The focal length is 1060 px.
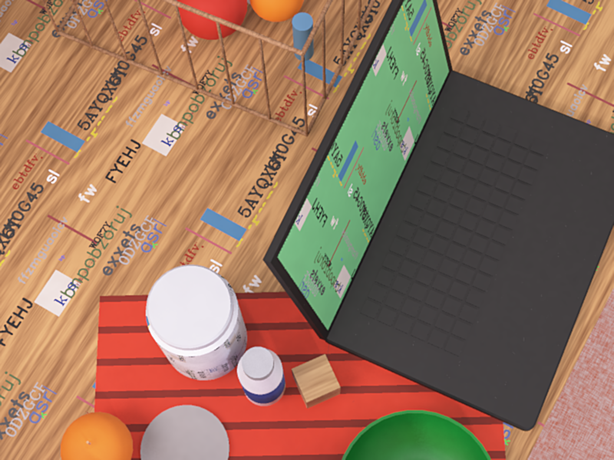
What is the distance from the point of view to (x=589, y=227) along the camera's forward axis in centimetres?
114.3

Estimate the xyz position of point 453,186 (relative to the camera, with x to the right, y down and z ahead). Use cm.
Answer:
(16.0, -4.7, 116.2)

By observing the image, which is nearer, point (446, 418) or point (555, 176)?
point (446, 418)

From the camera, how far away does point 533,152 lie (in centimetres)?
117.3

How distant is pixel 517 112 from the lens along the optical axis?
1.19 metres

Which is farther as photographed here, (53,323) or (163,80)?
(163,80)

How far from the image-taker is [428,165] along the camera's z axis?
46.04 inches

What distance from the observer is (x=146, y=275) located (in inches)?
45.24

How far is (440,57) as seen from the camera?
1.16 m

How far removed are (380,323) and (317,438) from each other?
0.14 metres

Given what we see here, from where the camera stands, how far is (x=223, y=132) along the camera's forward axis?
1.20 meters

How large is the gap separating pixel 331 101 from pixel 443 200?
176mm

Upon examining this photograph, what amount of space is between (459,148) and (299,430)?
355mm

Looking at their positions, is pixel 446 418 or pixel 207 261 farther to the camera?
pixel 207 261

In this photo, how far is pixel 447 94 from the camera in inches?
47.17

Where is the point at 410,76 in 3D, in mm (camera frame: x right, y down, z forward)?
(106, -158, 1091)

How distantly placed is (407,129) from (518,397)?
303mm

